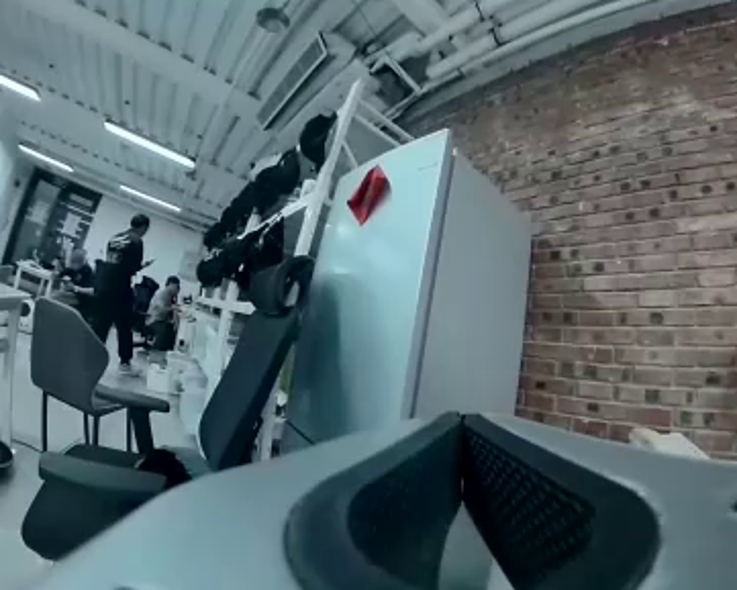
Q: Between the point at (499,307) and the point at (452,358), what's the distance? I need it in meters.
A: Just about 0.255 m.
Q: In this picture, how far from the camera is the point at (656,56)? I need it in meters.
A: I'd estimate 0.677 m.
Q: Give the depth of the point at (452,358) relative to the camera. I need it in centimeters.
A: About 70.0 cm.
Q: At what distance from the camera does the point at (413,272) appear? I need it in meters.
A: Around 0.652 m.
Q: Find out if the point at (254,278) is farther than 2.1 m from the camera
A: Nope.
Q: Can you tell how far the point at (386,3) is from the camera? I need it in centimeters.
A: The depth is 144.5 cm.
